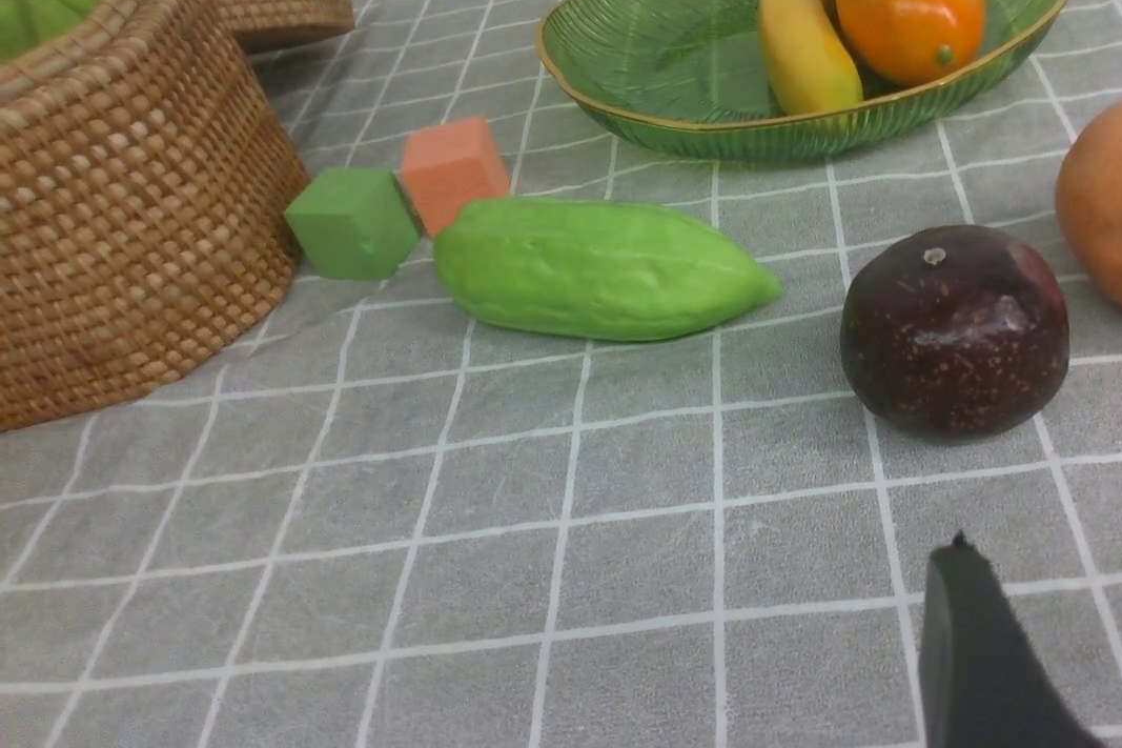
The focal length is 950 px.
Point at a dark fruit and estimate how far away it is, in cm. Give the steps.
Location: (956, 330)
Opposite edges: (840, 352), (1068, 314)
Size in the image = √((1068 − 840)² + (352 − 314)²) = 231 px
Physical size ≈ 6.2 cm
Depth = focal length × physical size ÷ size in the image = 950 × 6.2 ÷ 231 = 25.5 cm
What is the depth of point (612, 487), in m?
0.30
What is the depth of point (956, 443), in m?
0.28
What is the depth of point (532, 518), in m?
0.30
